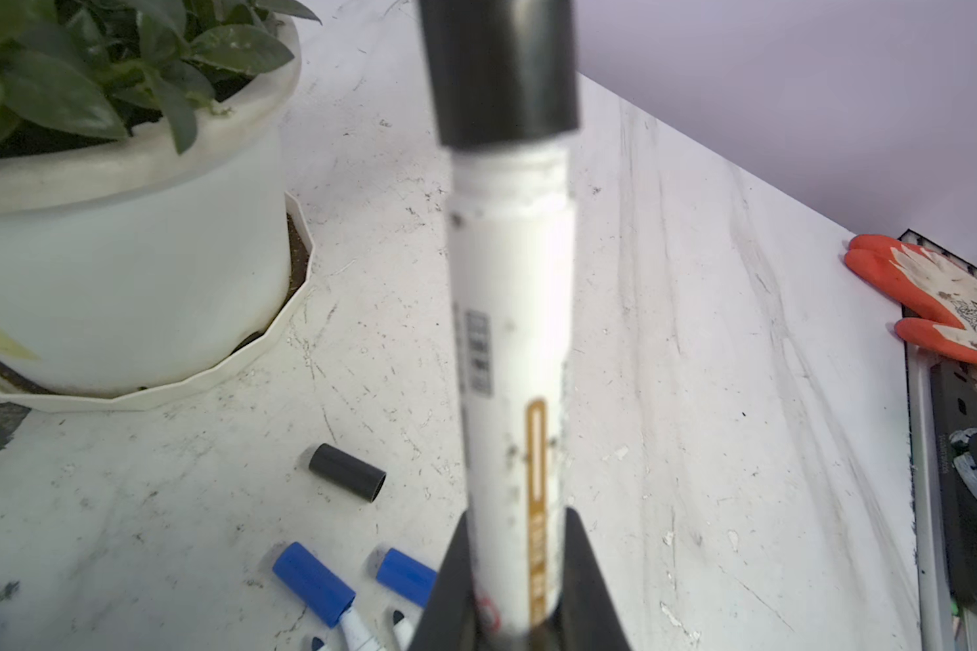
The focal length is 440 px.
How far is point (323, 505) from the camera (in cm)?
20.8
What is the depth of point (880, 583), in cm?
25.4
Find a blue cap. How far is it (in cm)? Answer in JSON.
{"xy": [303, 573], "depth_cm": 18.2}
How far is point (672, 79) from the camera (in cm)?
55.9
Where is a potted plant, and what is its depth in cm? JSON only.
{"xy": [88, 229], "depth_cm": 13.4}
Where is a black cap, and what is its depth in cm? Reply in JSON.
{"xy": [333, 464], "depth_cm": 21.0}
